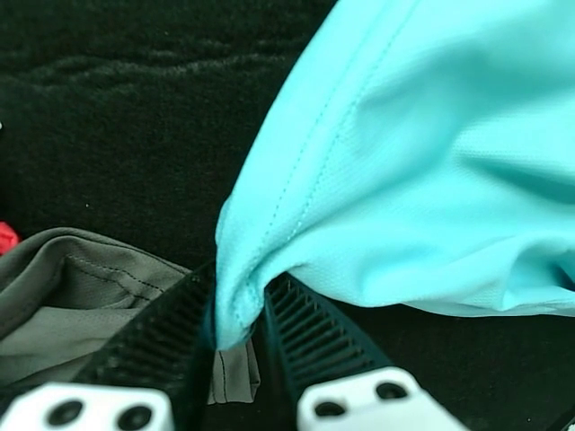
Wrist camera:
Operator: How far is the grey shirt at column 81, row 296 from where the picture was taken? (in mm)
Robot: 176 millimetres
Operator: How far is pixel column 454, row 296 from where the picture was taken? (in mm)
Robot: 152 millimetres
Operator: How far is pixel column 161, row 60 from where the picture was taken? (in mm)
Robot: 148 millimetres
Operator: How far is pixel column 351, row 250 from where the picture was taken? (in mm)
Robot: 137 millimetres
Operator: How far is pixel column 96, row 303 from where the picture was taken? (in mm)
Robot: 178 millimetres
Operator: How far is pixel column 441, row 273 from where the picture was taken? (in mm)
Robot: 148 millimetres
